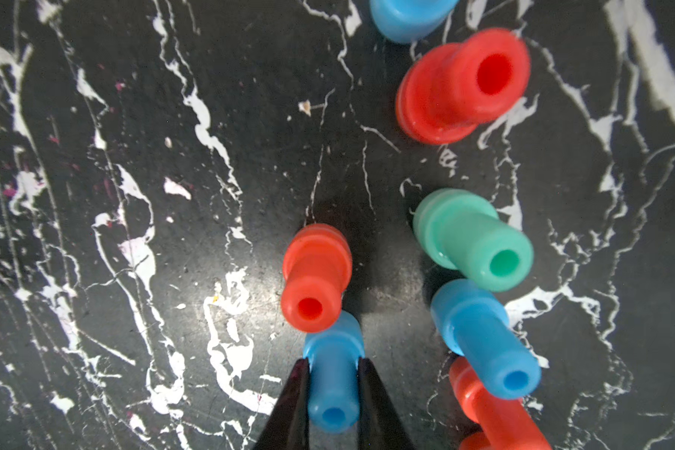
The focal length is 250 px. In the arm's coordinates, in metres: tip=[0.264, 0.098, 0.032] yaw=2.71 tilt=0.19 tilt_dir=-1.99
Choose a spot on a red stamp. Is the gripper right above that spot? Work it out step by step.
Red stamp: pixel (315, 276)
Spot straight below the gripper: (337, 371)
Error right in the image ≈ -0.006 m
Error up in the image ≈ 0.042 m
Image right, in the arm's axes = (cos(yaw), sin(yaw)) = (cos(2.71), sin(2.71)) = (-0.908, 0.418)
Image up, in the arm's axes = (-sin(yaw), cos(yaw)) = (-0.418, -0.908)
Move = error right × image right + error up × image up = -0.006 × (-0.908, 0.418) + 0.042 × (-0.418, -0.908) = (-0.012, -0.041) m
Target = tip + move = (0.264, 0.098) + (-0.012, -0.041) = (0.252, 0.057) m
Length of the move = √((-0.012)² + (-0.041)²) = 0.043 m
Lined up (within 0.02 m)? 0.043 ≥ 0.02, so no
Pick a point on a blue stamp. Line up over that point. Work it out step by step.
Blue stamp: pixel (333, 393)
Spot straight below the gripper: (337, 371)
Error right in the image ≈ -0.001 m
Error up in the image ≈ 0.003 m
Image right, in the arm's axes = (cos(yaw), sin(yaw)) = (cos(2.71), sin(2.71)) = (-0.908, 0.418)
Image up, in the arm's axes = (-sin(yaw), cos(yaw)) = (-0.418, -0.908)
Move = error right × image right + error up × image up = -0.001 × (-0.908, 0.418) + 0.003 × (-0.418, -0.908) = (0.000, -0.003) m
Target = tip + move = (0.264, 0.098) + (0.000, -0.003) = (0.264, 0.095) m
Length of the move = √(0.000² + (-0.003)²) = 0.003 m
Lined up before moving (within 0.02 m)? 0.003 < 0.02, so yes
